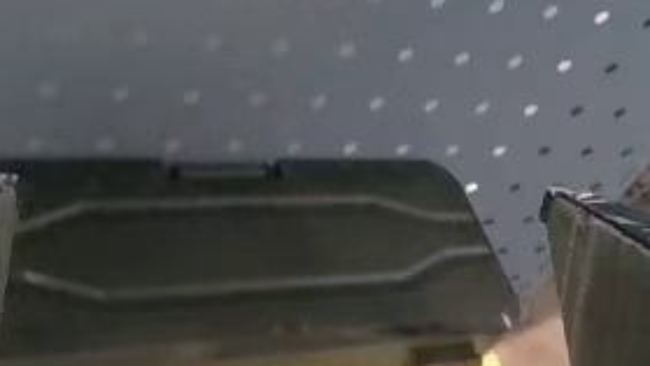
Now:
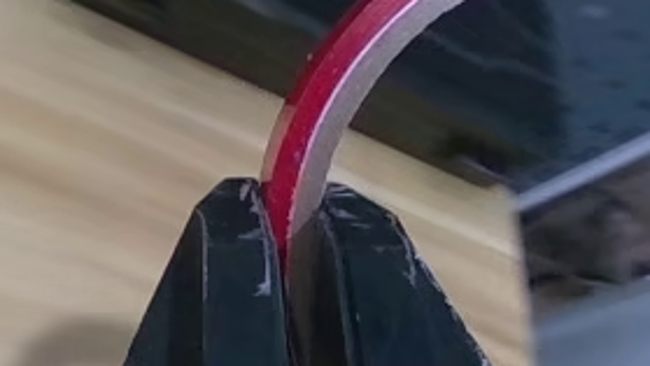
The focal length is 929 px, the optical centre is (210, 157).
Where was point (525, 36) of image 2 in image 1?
[436, 218]
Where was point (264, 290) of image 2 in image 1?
on the gripper
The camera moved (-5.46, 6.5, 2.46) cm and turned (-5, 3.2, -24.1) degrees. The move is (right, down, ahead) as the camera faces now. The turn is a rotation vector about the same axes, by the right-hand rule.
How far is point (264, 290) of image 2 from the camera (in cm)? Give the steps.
In image 1: it moves with the camera, so can't triangulate
Depth by eye: about 10.0 cm
